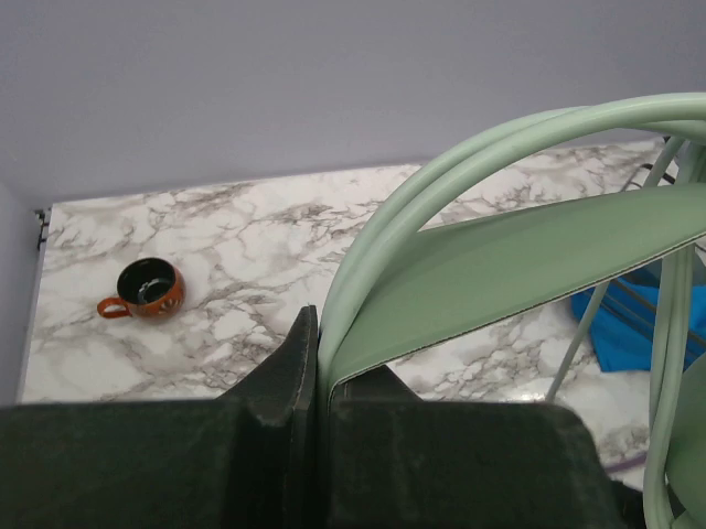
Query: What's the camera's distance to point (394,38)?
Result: 55.2 centimeters.
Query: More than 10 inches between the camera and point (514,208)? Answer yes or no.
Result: Yes.
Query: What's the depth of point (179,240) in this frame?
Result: 65.9 centimeters.
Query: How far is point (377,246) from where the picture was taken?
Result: 10.1 centimeters.
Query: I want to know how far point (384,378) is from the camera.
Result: 9.1 centimeters.
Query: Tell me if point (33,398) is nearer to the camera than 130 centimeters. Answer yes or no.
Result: Yes.
